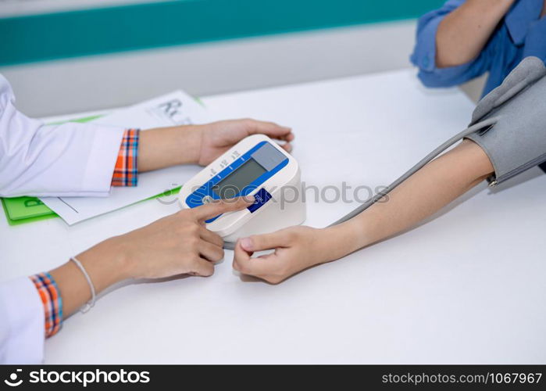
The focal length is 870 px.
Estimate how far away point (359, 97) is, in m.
1.358
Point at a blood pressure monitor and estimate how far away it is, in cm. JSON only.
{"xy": [252, 180], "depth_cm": 109.2}
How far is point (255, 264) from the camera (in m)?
1.025
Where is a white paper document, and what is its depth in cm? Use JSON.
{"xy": [149, 180], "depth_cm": 119.7}
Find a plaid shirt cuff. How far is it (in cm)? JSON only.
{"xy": [49, 302], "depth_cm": 99.0}
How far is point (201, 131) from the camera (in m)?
1.214
